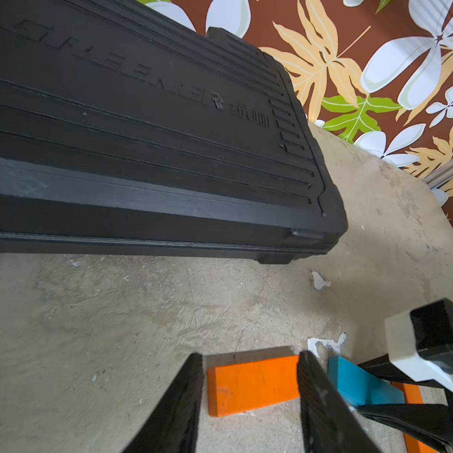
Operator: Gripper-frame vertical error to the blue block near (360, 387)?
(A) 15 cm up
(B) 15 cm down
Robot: B
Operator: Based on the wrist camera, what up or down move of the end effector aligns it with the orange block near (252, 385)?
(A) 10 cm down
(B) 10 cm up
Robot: A
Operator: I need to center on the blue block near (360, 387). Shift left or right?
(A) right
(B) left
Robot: A
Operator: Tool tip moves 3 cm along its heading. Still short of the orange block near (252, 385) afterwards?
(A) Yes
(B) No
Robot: A
